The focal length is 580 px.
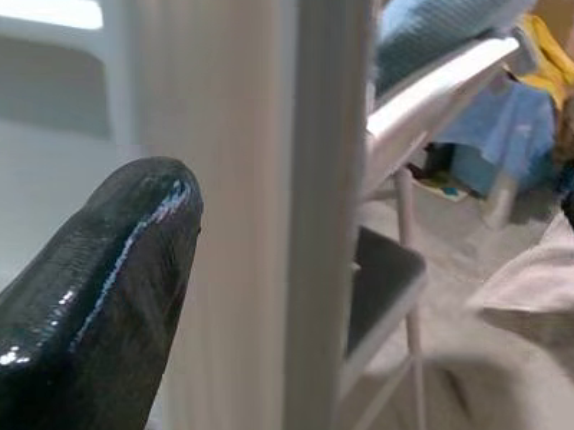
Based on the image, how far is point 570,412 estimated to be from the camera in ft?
3.486

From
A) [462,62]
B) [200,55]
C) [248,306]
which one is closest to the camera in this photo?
[200,55]

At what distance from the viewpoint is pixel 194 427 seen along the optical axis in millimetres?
307

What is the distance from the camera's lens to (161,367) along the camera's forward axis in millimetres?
87

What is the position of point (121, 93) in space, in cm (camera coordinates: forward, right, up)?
(18.3, -5.2, 3.8)

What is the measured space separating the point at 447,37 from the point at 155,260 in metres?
0.506

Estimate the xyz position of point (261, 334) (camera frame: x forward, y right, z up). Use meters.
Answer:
(0.319, -0.013, -0.065)

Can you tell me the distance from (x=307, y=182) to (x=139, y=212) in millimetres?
201

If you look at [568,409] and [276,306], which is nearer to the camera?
[276,306]

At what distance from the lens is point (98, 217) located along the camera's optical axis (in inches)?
3.03

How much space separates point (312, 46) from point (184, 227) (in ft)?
0.541

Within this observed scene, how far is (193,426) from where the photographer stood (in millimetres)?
306

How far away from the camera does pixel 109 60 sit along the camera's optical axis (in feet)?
0.580

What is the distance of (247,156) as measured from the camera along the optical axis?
24.6cm

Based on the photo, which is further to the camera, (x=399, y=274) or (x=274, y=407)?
(x=399, y=274)

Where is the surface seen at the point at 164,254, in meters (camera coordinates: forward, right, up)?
(0.085, -0.017, -0.006)

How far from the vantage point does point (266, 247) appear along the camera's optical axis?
0.934 feet

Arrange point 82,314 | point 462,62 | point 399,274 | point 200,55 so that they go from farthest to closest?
point 399,274 → point 462,62 → point 200,55 → point 82,314

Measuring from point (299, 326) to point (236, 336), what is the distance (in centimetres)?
4.7

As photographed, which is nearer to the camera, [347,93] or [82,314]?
[82,314]

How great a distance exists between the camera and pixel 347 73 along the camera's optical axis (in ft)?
0.820
